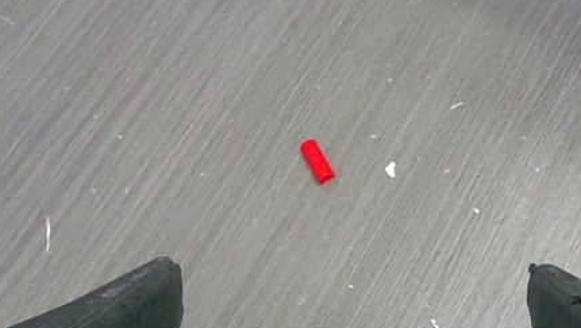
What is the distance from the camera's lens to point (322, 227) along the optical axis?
0.385 m

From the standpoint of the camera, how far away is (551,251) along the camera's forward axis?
1.145ft

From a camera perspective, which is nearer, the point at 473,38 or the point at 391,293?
the point at 391,293

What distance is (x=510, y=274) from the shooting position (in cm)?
34.9

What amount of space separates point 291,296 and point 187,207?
0.317ft

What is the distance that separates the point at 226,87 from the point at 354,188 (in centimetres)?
12.4

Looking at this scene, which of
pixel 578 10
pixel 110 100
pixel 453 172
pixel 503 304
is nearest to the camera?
pixel 503 304

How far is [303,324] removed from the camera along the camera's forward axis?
0.365 meters

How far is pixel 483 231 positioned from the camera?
36.3 cm

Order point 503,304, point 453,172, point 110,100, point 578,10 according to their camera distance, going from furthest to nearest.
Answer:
1. point 110,100
2. point 578,10
3. point 453,172
4. point 503,304

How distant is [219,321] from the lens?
0.376 meters

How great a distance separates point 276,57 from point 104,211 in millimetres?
163

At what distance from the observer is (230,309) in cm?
37.8

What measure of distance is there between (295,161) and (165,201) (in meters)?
0.093

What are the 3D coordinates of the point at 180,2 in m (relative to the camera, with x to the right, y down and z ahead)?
(-0.083, -0.125, 0.474)

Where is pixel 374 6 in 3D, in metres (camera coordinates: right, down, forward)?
(0.064, -0.118, 0.439)

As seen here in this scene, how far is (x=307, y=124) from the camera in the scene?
1.359 feet

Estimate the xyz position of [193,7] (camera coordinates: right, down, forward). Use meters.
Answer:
(-0.072, -0.120, 0.470)

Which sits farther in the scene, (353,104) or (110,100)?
(110,100)

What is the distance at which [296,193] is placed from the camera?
15.65 inches

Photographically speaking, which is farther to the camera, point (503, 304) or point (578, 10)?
point (578, 10)

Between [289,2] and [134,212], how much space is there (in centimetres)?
19.3

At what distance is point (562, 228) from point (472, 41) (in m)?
0.149
